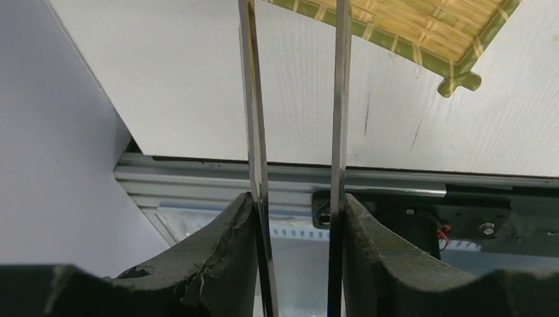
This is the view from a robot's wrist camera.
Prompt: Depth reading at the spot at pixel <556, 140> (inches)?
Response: 10.8 inches

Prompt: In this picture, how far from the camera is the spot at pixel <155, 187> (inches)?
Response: 16.6 inches

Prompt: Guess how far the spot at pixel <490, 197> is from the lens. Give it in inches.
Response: 13.9 inches

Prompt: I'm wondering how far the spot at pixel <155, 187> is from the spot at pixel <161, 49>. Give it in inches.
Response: 7.9 inches

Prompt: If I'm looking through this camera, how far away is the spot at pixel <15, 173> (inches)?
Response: 11.5 inches

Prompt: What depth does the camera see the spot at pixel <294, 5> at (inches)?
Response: 8.1 inches

